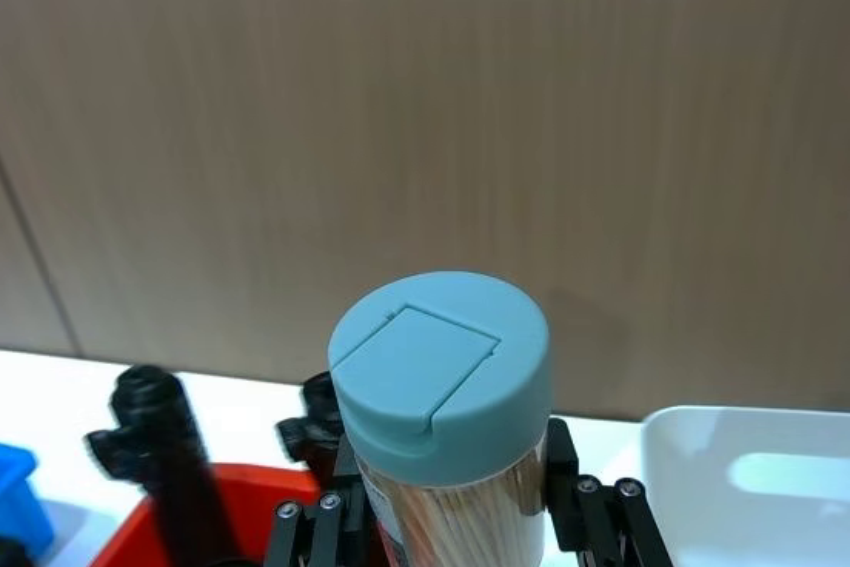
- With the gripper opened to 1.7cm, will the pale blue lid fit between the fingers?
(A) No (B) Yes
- A
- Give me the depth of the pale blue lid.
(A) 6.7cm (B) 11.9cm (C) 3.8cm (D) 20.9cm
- B
